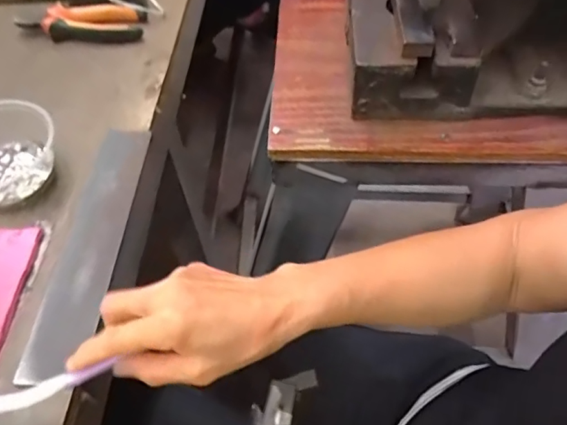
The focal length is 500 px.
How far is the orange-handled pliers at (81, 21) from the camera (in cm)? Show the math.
Edges: (15, 24), (145, 24)
Physical size across the view ≈ 15.9 cm
Size in the image = 145 - 15 = 130 px
Distance = focal length · physical size / size in the image = 500 · 15.9 / 130 = 61.2 cm
